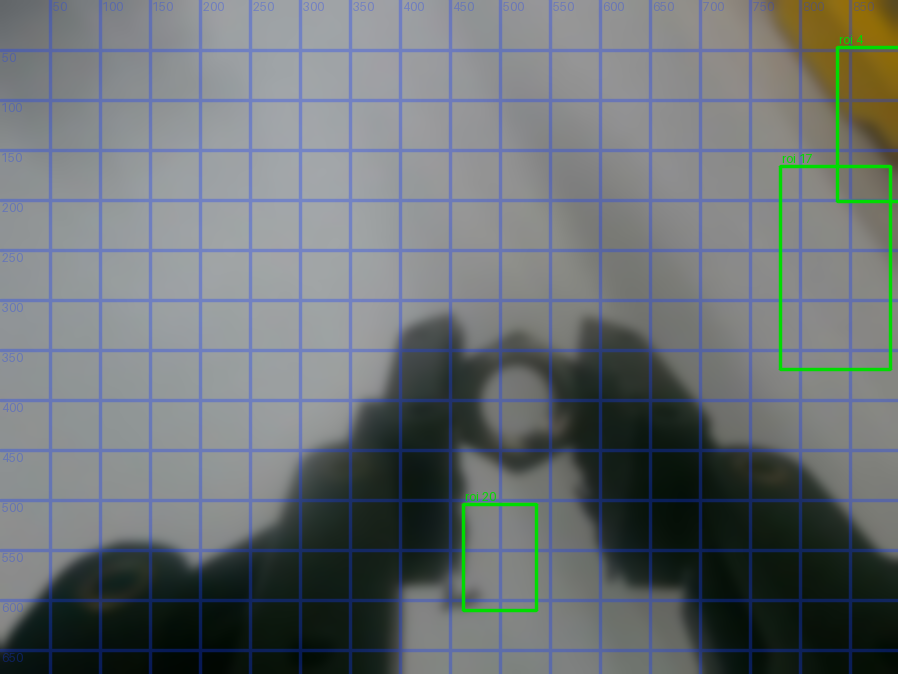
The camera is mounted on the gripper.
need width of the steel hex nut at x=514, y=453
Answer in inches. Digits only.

0.8

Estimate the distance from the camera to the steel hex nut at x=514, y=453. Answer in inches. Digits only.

3.6

